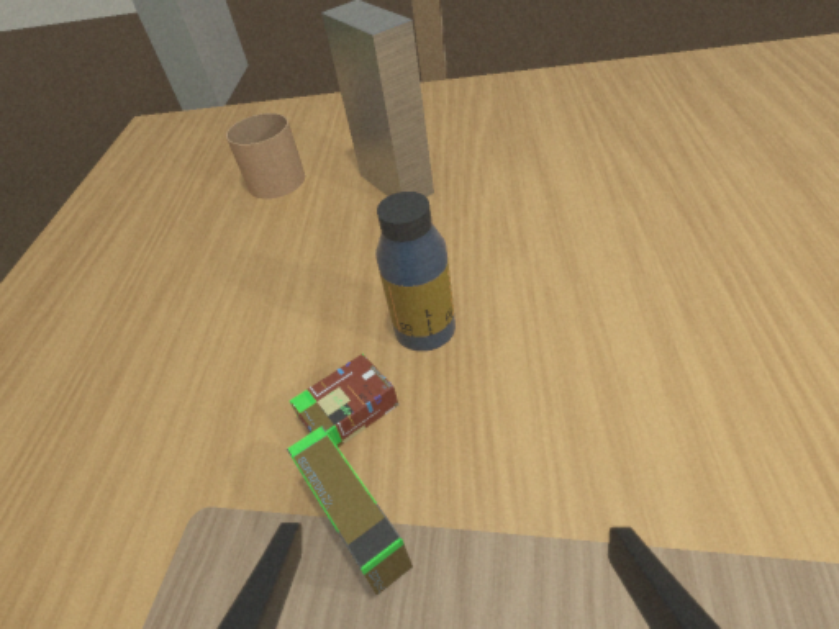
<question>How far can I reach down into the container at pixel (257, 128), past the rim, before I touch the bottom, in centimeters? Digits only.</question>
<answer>5.5</answer>
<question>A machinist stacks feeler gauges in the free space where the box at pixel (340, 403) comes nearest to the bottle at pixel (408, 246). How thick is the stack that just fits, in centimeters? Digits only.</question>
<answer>3.0</answer>
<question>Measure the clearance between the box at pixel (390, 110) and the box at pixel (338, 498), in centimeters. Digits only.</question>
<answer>24.1</answer>
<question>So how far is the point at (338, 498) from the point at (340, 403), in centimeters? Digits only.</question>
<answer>6.9</answer>
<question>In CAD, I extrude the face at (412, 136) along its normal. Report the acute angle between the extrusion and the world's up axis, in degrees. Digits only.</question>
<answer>90</answer>
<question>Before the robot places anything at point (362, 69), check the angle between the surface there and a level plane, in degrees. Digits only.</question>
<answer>90</answer>
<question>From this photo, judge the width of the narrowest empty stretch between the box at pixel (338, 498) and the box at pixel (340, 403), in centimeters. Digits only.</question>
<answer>0.6</answer>
